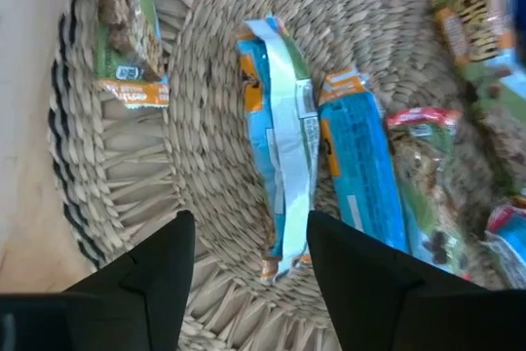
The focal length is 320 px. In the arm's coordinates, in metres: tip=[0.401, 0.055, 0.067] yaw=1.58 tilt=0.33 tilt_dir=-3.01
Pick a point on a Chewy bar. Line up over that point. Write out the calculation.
Chewy bar: pixel (129, 15)
Where the gripper would land: (251, 201)
Gap right in the picture ≈ -0.058 m
Gap up in the picture ≈ 0.091 m
Picture right, in the arm's axes = (cos(yaw), sin(yaw)) = (cos(1.58), sin(1.58)) = (-0.009, 1.000)
Picture up, in the arm's axes = (-sin(yaw), cos(yaw)) = (-1.000, -0.009)
Move = gap right × picture right + gap up × picture up = -0.058 × (-0.009, 1.000) + 0.091 × (-1.000, -0.009) = (-0.090, -0.059) m
Target = tip + move = (0.401, 0.055) + (-0.090, -0.059) = (0.311, -0.004) m
Distance to move = √((-0.090)² + (-0.059)²) = 0.108 m
Lined up already (within 0.02 m)? 0.108 ≥ 0.02, so no
